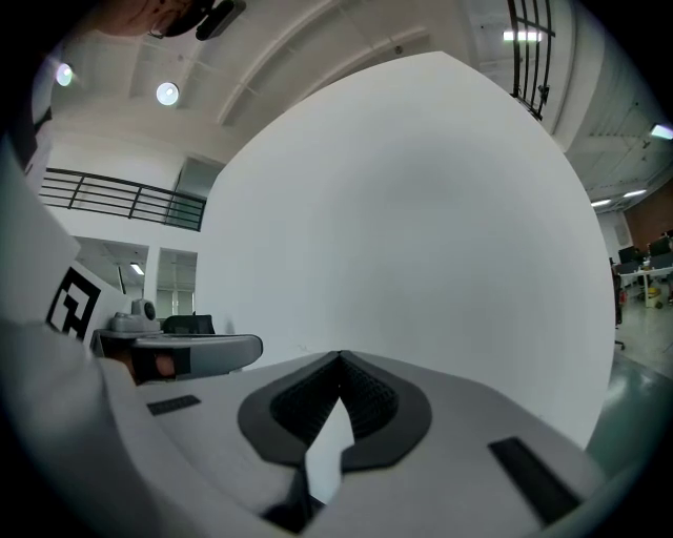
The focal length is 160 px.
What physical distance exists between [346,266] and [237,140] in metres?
6.38

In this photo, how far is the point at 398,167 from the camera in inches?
13.30

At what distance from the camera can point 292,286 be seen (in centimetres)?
53.3

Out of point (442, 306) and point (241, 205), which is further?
point (241, 205)

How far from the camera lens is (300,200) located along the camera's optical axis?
565 millimetres

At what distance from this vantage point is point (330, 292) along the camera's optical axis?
42.6cm

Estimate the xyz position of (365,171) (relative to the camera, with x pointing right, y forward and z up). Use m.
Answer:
(0.071, 0.396, 0.280)

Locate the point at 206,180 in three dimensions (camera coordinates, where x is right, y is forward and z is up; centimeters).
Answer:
(-460.9, 402.6, 315.6)

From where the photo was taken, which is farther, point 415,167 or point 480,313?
point 415,167

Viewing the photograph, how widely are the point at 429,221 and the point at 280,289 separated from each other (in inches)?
20.86

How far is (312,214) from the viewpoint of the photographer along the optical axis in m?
0.51

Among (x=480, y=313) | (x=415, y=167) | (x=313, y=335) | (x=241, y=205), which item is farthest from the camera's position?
(x=241, y=205)

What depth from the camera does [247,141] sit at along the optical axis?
158.01 inches

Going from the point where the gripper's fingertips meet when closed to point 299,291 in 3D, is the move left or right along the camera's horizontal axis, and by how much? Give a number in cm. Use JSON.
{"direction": "left", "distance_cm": 12.8}

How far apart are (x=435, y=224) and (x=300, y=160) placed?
64.2cm

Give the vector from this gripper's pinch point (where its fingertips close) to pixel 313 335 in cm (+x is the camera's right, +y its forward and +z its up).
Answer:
(-7.1, 34.0, -13.9)

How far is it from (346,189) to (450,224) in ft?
0.98

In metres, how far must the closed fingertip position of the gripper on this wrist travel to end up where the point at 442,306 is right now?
0.24

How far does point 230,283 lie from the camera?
0.96 metres

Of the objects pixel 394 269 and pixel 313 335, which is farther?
pixel 313 335

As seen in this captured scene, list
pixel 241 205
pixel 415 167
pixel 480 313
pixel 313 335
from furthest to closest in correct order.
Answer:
1. pixel 241 205
2. pixel 313 335
3. pixel 415 167
4. pixel 480 313

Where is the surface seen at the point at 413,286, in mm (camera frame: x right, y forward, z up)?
(146, 295, -30)

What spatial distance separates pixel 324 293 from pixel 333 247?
0.437 ft

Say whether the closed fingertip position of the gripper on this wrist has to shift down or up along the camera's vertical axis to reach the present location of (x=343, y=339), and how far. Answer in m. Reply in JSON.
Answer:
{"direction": "down", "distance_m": 0.121}

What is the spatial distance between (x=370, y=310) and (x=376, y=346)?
81 mm

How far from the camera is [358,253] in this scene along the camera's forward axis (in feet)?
1.27

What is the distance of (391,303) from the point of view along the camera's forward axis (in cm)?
31.9
